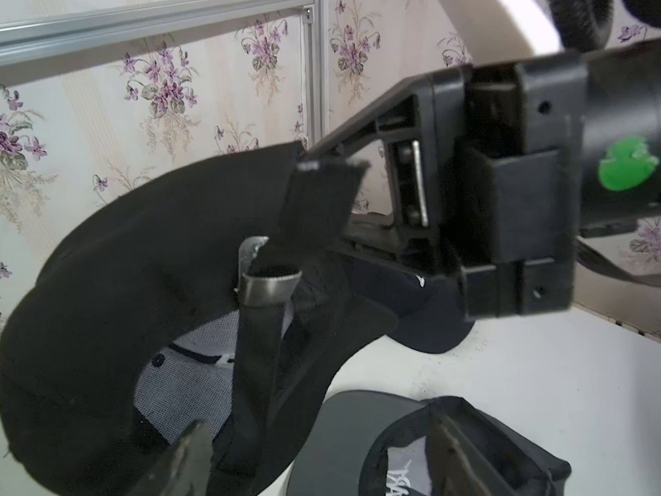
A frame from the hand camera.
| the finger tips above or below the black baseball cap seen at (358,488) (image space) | above |
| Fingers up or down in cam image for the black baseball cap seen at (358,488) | down |
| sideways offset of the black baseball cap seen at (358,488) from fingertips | 1.6 inches to the right |
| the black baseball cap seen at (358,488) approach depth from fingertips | 6.0 inches |
